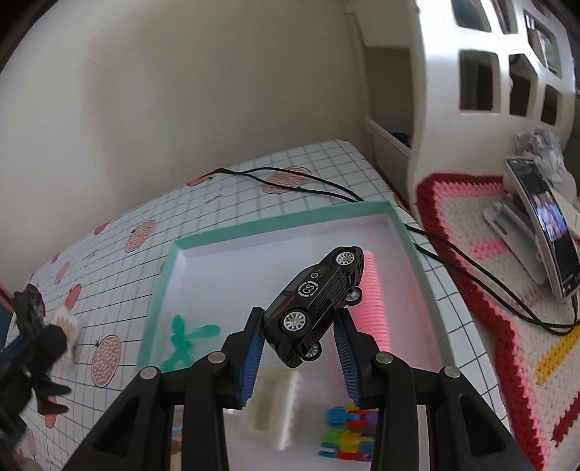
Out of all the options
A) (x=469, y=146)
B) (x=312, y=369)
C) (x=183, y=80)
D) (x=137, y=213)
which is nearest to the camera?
(x=312, y=369)

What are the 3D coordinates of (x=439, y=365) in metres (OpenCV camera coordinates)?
(0.097, 0.082, 0.109)

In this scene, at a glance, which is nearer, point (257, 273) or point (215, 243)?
point (257, 273)

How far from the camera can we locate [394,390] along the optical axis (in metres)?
0.054

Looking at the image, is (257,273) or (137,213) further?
(137,213)

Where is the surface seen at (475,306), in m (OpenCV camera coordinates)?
(0.159, 0.057, 0.146)

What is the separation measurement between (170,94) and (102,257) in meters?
0.338

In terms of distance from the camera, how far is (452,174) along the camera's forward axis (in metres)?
0.210

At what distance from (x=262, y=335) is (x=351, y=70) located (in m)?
0.478

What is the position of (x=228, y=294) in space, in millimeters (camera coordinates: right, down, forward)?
(-57, 54, 205)

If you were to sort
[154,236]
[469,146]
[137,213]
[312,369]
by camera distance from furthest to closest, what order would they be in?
[137,213] → [154,236] → [469,146] → [312,369]

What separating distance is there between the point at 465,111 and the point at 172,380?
0.981ft

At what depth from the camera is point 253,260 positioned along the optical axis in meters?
0.227

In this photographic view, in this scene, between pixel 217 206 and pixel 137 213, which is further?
pixel 137 213

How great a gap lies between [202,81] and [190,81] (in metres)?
0.026

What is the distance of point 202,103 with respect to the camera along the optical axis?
1.270 ft

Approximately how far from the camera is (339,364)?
0.140 m

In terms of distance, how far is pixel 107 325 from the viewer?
0.705 ft

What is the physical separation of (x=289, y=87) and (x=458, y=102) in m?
0.328

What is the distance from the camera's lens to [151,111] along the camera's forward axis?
36.9 centimetres

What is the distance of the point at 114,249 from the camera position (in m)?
0.333

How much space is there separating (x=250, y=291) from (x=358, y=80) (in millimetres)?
439

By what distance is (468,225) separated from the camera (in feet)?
0.657
